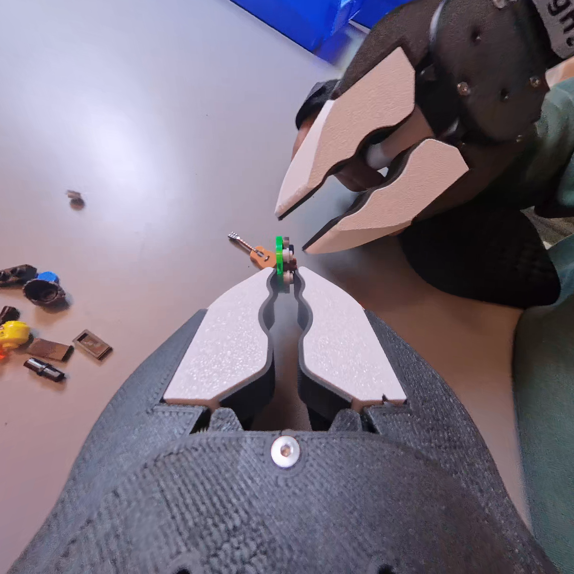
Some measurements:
1. The grey table seen at (124, 124) is how far from the camera?
18.6 cm or so.
2. What's the camera's distance to point (488, 374)?
About 19.3 cm.
3. Say the depth of point (71, 223).
Somewhere near 14.6 cm.
